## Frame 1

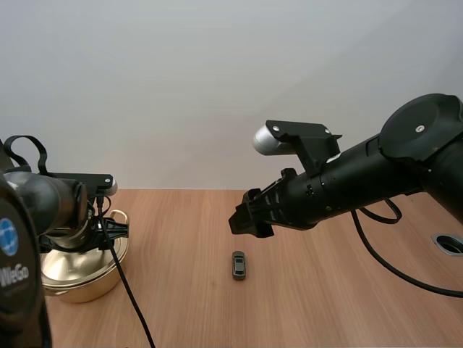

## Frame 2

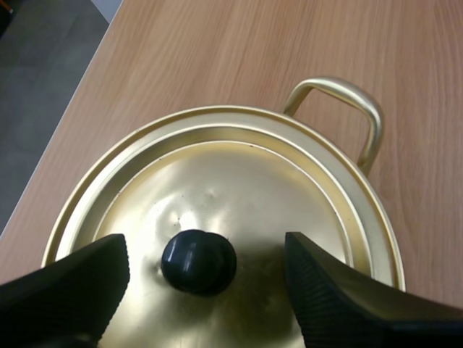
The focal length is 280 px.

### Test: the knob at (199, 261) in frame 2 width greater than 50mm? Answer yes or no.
No

